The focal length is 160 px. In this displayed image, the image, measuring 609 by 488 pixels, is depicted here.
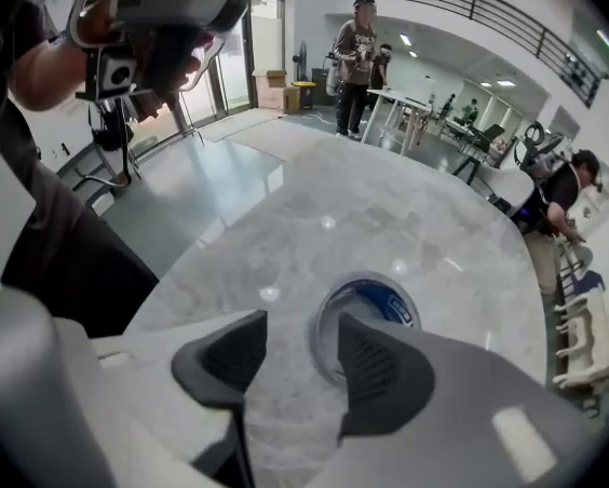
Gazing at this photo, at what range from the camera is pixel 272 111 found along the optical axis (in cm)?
264.8

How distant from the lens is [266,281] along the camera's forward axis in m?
0.19

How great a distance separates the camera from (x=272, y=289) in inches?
7.42

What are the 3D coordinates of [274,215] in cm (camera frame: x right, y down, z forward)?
(-4.6, -4.4, 24.6)

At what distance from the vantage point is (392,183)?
0.30m

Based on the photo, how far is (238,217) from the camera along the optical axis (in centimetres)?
24.2

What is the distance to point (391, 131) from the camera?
1.53 meters

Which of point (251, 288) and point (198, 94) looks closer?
point (251, 288)

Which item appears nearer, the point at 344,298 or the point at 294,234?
the point at 344,298

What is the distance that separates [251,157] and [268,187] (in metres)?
1.78

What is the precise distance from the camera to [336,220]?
246mm

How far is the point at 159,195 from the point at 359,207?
1.99 metres

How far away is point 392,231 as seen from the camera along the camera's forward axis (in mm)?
240

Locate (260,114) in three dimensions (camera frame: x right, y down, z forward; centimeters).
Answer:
(-83.5, -246.2, 252.9)

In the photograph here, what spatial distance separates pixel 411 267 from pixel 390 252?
0.04 meters

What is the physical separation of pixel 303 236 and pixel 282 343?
137 millimetres

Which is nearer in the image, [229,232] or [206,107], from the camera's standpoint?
[229,232]

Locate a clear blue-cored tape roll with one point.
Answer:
[379, 300]
